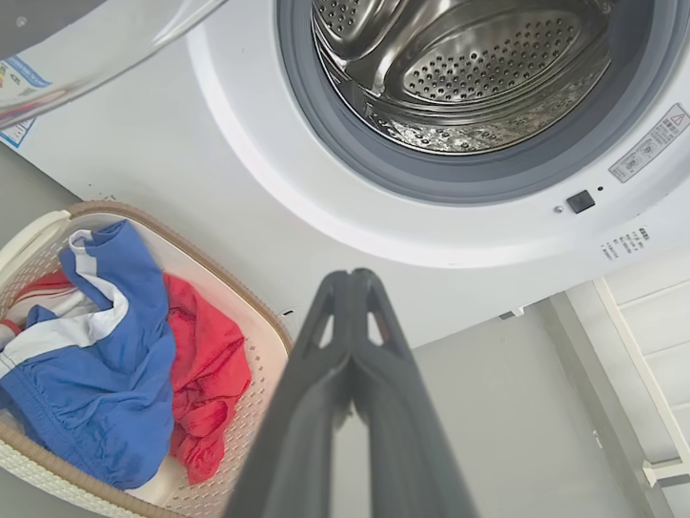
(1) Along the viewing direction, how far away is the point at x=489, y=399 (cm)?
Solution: About 115.0 cm.
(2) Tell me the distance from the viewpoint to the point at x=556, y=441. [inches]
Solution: About 52.0 in.
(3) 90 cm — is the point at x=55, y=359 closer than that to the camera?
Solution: Yes.
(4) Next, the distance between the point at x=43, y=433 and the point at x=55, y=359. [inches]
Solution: About 2.6 in.
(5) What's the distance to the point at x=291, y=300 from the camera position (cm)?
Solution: About 64.1 cm.
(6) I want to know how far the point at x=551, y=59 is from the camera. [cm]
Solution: About 72.1 cm.
